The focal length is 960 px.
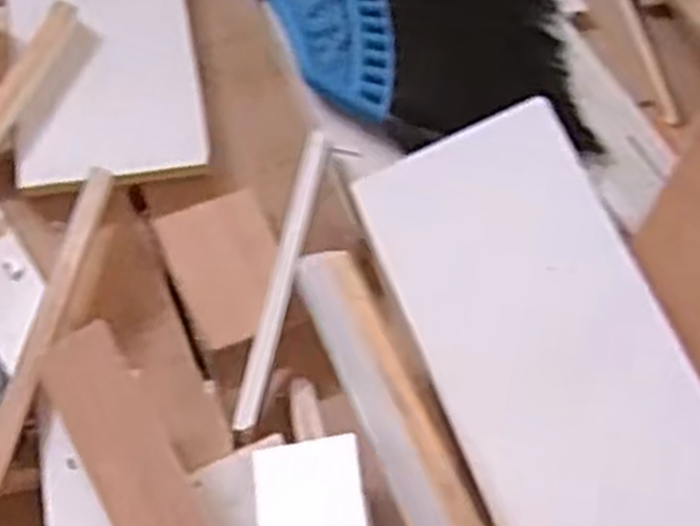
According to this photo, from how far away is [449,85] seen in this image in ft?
2.429

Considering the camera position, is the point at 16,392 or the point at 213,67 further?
the point at 213,67

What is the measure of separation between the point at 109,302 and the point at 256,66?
23.3 cm

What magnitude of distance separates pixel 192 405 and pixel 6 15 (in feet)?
1.143

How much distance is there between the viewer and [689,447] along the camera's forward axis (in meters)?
0.611

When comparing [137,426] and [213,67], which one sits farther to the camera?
[213,67]

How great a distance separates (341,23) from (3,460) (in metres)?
0.405

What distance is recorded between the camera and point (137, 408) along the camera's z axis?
62.5 cm

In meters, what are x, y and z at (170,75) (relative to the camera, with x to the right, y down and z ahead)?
(-0.143, -0.150, 0.751)

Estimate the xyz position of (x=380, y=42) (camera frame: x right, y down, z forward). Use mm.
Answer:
(22, -170, 740)

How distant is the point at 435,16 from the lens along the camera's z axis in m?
0.766

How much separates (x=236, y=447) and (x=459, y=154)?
25.5 centimetres

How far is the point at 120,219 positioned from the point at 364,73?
0.711ft

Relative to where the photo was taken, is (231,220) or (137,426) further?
(231,220)

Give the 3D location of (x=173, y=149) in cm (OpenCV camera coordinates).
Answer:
(-13.5, -8.7, 72.4)

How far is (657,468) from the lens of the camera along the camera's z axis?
61.5cm

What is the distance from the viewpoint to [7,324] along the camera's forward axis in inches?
25.73

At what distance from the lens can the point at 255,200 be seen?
2.356 ft

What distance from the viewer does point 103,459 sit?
2.006 ft

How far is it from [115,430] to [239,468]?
0.086 m

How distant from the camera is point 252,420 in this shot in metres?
0.663
